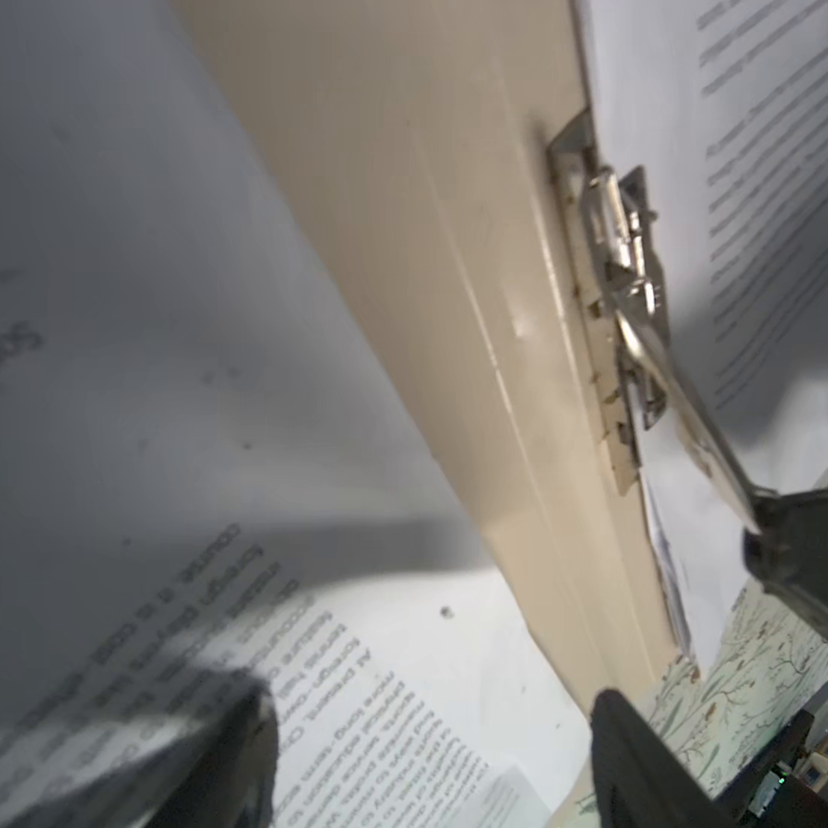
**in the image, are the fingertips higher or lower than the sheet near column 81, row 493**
In the image, the fingertips appear lower than the sheet near column 81, row 493.

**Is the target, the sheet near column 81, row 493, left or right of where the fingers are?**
I'd say left.

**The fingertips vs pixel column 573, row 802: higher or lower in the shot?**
The fingertips are higher in the shot.

